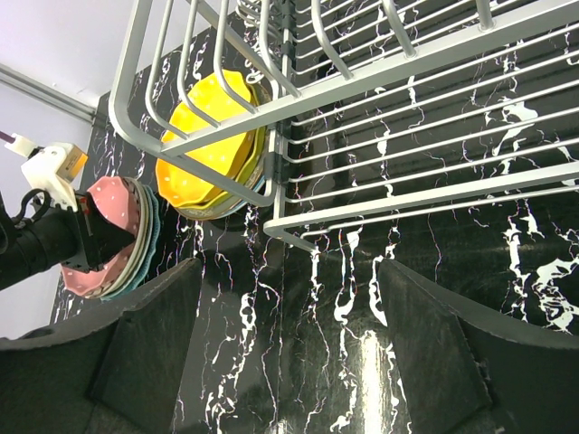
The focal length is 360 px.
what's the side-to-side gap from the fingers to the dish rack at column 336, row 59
right: 21 mm

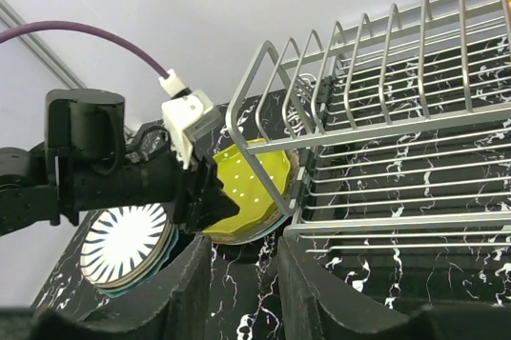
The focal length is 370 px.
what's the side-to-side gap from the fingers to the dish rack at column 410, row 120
right: 132 mm

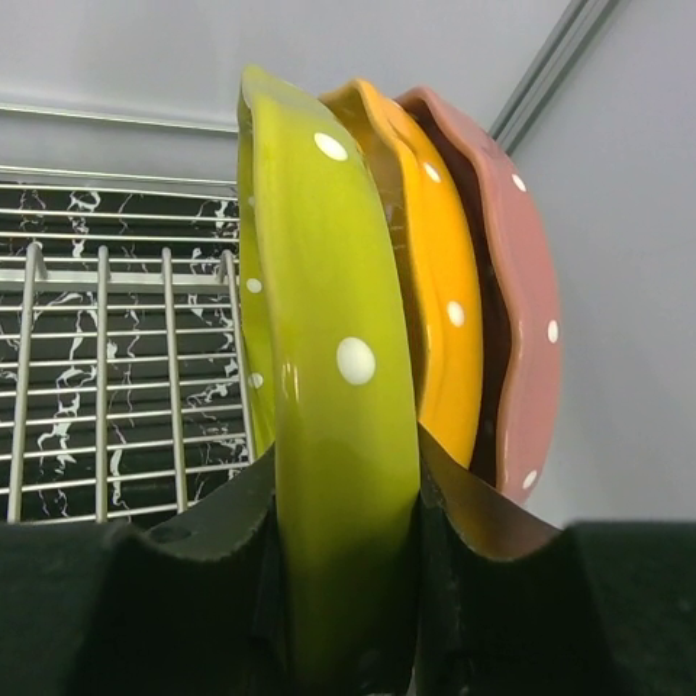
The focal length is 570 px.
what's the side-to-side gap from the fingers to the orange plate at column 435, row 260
right: 22 mm

